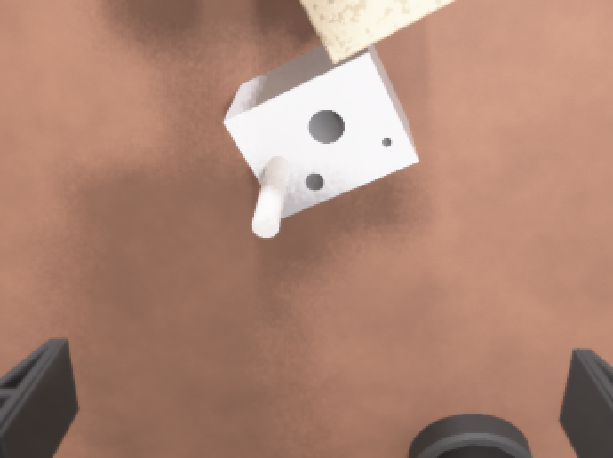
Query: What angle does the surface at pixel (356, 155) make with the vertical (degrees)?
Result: 90°.
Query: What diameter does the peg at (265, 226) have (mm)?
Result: 11 millimeters.
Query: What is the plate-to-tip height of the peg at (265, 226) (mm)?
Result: 55 millimeters.
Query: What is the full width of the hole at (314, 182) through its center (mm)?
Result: 9 millimeters.
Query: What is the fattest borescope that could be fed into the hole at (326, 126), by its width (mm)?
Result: 17 millimeters.
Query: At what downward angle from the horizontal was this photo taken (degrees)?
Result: 58°.
